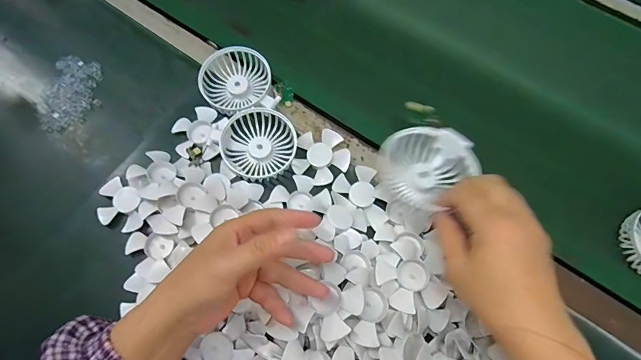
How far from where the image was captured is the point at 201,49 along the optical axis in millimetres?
529

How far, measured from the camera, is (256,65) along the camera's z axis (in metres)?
0.49

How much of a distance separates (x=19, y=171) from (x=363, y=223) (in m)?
0.58

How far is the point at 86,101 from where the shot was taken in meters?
0.48

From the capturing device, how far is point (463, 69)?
0.59 meters

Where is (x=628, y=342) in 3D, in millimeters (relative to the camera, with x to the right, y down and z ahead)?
(331, 175, 393)

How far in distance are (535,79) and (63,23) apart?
0.72 m

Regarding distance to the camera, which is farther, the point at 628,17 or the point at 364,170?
the point at 628,17

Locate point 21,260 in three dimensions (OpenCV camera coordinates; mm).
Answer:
(-354, 96, 433)

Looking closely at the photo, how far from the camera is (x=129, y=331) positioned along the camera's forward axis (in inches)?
10.78

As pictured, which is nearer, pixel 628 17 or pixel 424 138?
pixel 424 138

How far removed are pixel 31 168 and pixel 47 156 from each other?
30mm

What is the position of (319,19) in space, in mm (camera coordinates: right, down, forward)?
(-2, -249, 567)

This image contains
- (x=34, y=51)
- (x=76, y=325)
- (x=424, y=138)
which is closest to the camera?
(x=76, y=325)

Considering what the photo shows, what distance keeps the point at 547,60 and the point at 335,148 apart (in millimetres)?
399

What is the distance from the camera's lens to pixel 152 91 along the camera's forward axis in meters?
0.49

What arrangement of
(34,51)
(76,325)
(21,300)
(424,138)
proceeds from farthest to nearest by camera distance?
(34,51) → (21,300) → (424,138) → (76,325)

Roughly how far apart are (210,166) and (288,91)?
141 millimetres

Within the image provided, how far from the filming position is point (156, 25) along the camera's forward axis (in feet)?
1.75

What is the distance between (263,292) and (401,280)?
0.465 ft

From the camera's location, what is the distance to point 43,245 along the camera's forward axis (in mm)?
432

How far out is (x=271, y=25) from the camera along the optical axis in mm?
558

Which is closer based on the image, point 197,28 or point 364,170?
point 364,170
